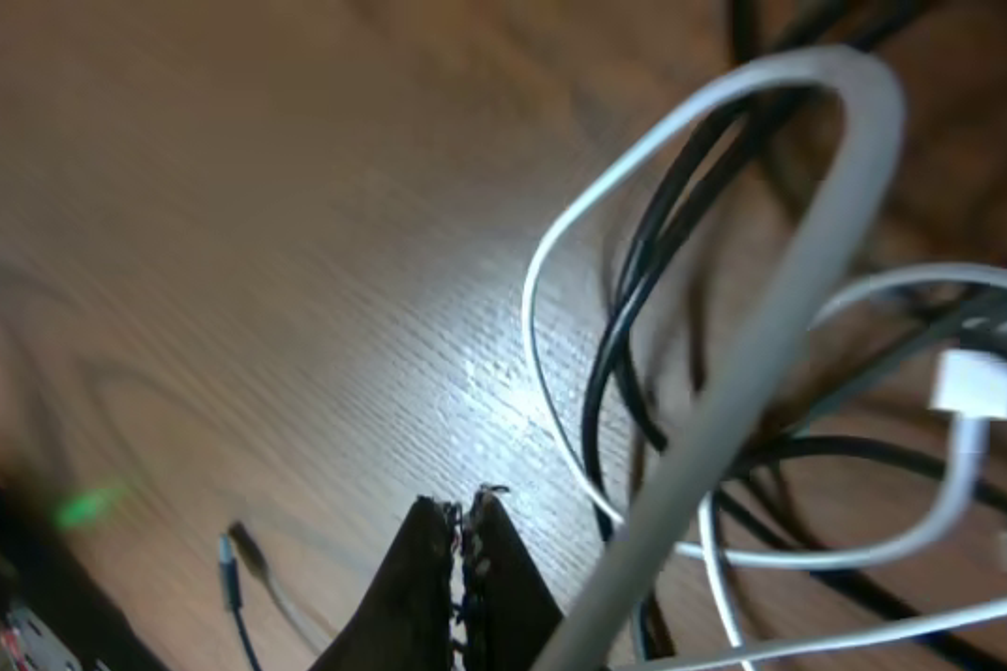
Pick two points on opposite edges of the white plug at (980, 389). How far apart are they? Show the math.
Physical span ≈ 1.5 cm
Opposite edges: (975, 417), (988, 355)
Span in pixels = sqrt((988 - 975)^2 + (417 - 355)^2) = 63 px
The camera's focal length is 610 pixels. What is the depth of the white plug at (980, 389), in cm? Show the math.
Distance from the camera = focal length * physical span / span in pixels = 610 * 1.5 / 63 = 14.5 cm
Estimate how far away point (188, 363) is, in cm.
27.6
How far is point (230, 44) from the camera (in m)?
0.215
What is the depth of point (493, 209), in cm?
18.6
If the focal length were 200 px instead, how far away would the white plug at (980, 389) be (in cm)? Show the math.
Distance from the camera = focal length * physical span / span in pixels = 200 * 1.5 / 63 = 4.8 cm
